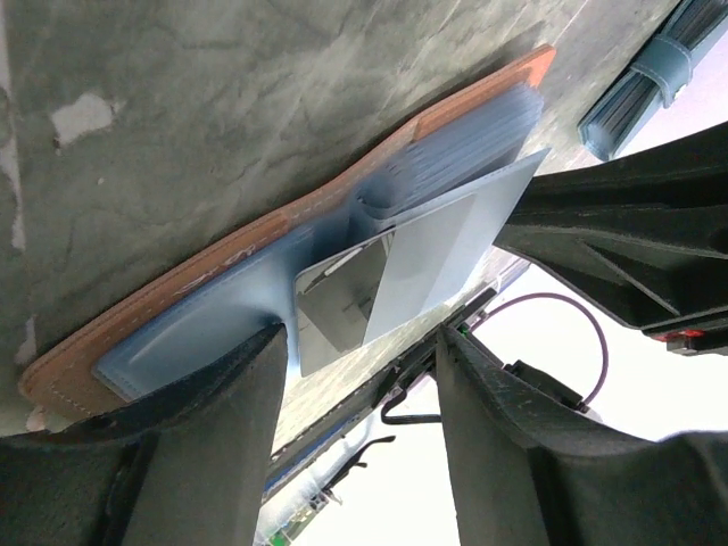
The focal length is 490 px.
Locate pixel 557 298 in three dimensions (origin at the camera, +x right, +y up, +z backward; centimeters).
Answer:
(29.1, -3.8, -72.6)

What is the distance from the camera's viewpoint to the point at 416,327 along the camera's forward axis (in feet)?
1.230

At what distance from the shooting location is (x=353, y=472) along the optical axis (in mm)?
882

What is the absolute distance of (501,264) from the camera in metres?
0.500

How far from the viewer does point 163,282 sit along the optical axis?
97mm

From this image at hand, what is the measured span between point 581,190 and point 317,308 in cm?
10.4

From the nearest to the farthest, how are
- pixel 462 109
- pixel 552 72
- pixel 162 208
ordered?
1. pixel 162 208
2. pixel 462 109
3. pixel 552 72

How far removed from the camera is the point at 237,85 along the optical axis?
0.078 metres

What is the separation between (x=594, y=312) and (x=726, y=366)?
0.557ft

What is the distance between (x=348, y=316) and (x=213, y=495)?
7.7cm

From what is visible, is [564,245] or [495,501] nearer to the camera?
[495,501]

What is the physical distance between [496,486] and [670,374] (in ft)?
2.317

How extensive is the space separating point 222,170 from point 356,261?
4.7 cm

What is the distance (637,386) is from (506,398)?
0.711 m

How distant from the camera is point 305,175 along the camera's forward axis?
11.1cm

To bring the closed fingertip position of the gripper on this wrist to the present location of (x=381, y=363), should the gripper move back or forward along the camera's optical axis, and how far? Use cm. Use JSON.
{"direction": "forward", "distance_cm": 22.1}

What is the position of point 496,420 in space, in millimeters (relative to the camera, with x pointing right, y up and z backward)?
(21, -24, -78)

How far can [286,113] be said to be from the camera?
0.299ft

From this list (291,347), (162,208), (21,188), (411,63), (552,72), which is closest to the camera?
(21,188)

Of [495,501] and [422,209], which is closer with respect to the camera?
[495,501]

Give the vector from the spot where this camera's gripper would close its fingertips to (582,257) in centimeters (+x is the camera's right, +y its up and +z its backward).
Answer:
(8.4, 2.4, -3.3)

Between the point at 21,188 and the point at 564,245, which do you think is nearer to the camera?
the point at 21,188

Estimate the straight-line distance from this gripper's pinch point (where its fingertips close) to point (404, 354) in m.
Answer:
0.284

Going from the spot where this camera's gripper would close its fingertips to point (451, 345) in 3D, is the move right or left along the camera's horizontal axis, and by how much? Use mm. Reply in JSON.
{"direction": "right", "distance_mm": 23}

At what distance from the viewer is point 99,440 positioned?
0.205ft

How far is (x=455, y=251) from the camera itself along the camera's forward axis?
16.2cm

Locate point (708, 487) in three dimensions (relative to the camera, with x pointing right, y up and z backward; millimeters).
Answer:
(23, -14, -32)
